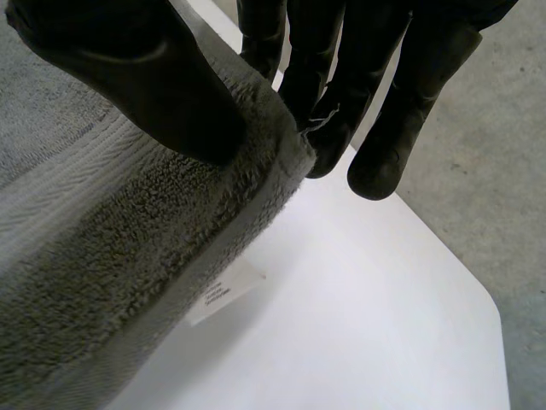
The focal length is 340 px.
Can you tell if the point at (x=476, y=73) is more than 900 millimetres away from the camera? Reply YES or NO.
NO
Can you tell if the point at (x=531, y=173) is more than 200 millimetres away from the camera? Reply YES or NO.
YES
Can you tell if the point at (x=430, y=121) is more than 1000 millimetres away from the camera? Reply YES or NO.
NO
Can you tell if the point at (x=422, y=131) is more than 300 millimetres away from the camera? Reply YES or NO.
YES
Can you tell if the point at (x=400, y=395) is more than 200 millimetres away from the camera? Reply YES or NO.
YES
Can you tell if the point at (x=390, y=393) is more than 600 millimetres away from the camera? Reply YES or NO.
NO
